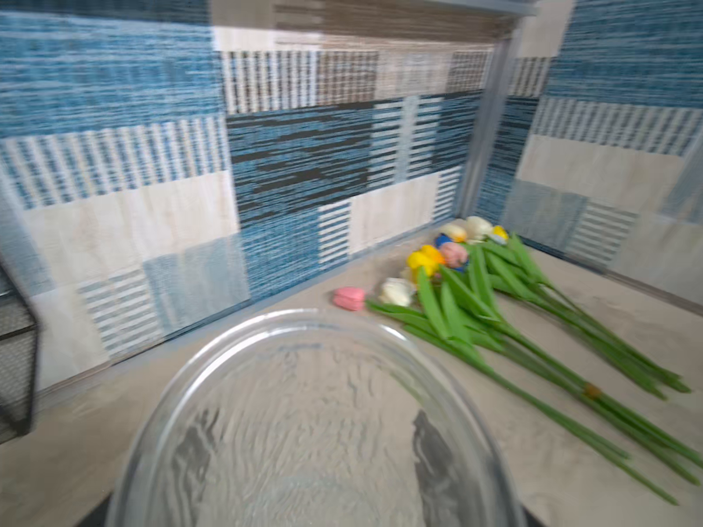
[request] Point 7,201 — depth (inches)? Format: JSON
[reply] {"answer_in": 9.0}
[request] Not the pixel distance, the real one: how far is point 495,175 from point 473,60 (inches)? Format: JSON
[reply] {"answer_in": 9.2}
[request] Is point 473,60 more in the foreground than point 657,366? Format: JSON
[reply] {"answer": false}
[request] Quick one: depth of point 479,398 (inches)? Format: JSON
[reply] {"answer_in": 14.0}
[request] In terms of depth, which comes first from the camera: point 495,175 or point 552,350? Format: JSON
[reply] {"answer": "point 552,350"}
